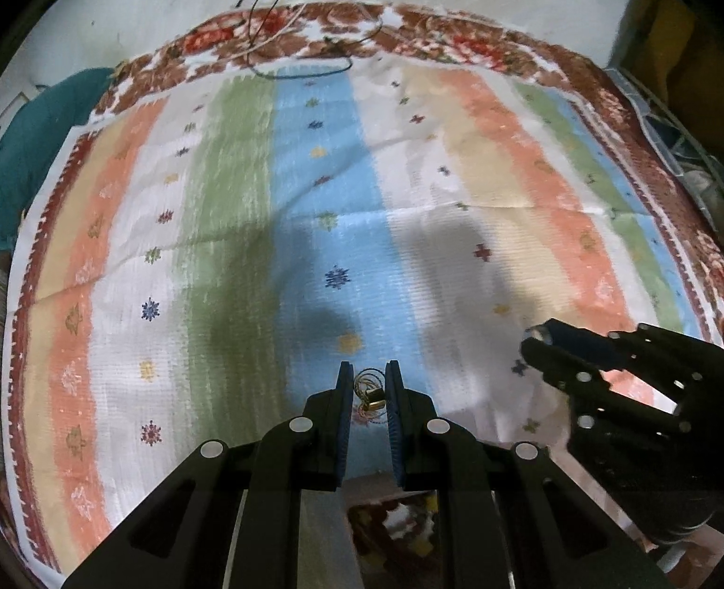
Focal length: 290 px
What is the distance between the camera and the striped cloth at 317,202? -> 11.0 in.
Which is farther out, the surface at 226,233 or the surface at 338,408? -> The surface at 226,233.
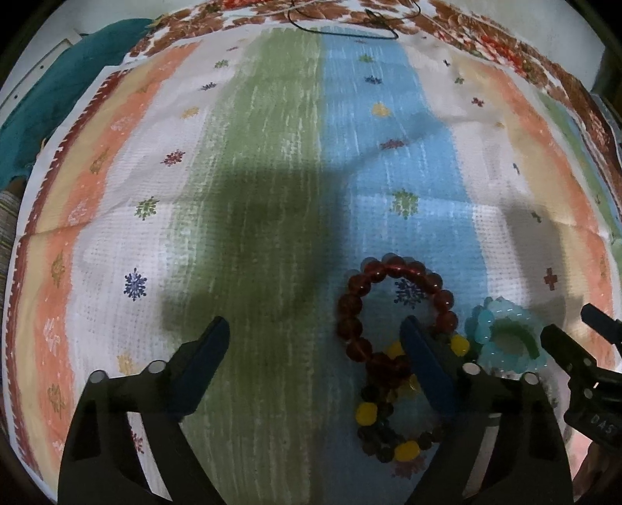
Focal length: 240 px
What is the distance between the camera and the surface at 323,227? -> 5.8 in.
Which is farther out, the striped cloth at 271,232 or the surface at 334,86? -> The surface at 334,86.
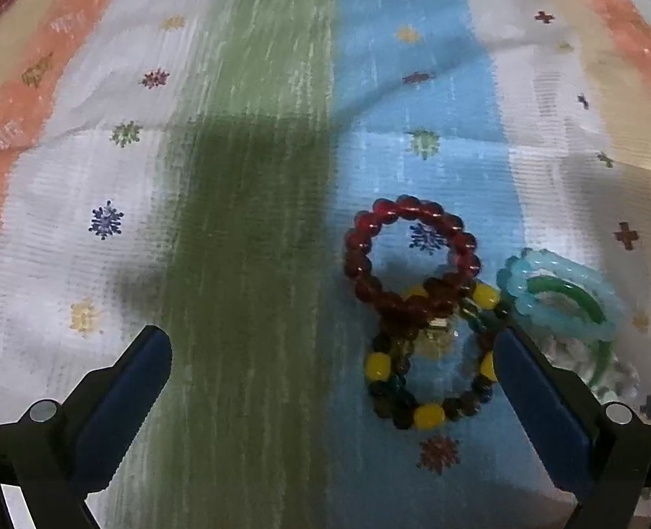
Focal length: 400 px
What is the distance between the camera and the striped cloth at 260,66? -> 9.8 in.
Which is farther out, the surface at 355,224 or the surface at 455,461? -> The surface at 355,224.
